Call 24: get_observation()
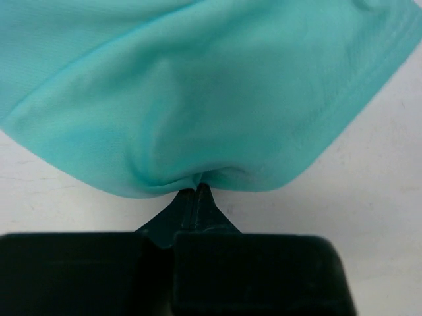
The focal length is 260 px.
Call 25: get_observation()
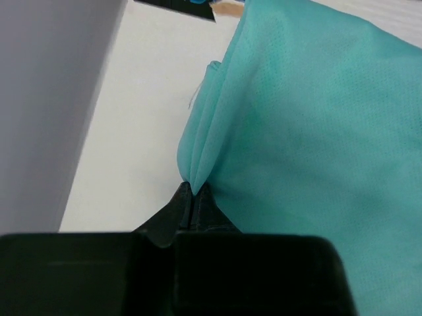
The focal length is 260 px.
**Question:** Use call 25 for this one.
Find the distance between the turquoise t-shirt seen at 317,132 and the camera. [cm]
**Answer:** about 15.2 cm

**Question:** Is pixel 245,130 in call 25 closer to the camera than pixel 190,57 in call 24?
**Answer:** no

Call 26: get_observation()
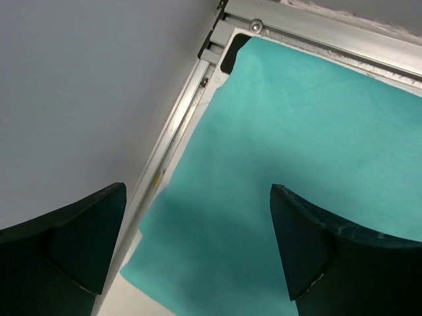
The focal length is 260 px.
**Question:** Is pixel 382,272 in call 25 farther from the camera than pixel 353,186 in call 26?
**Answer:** no

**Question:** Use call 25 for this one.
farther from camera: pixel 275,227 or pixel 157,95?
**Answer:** pixel 157,95

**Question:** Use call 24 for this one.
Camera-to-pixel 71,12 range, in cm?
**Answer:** about 11.1 cm

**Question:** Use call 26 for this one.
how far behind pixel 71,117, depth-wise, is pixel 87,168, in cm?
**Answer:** about 3.7 cm

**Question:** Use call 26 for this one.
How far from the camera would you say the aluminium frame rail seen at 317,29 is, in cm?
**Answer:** about 19.0 cm

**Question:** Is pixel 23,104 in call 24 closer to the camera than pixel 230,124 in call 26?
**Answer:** yes

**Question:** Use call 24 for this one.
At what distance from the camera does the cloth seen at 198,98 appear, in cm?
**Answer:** about 12.7 cm

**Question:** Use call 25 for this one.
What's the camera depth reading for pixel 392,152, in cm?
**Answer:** about 14.3 cm

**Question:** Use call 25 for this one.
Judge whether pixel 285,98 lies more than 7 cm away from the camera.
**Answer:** yes

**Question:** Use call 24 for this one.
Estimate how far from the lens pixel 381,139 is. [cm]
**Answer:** about 13.5 cm

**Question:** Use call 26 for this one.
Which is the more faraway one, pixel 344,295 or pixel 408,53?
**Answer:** pixel 408,53

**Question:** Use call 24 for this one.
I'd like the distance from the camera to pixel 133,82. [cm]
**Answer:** about 12.4 cm

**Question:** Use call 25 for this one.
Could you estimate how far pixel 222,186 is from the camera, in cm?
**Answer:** about 15.8 cm

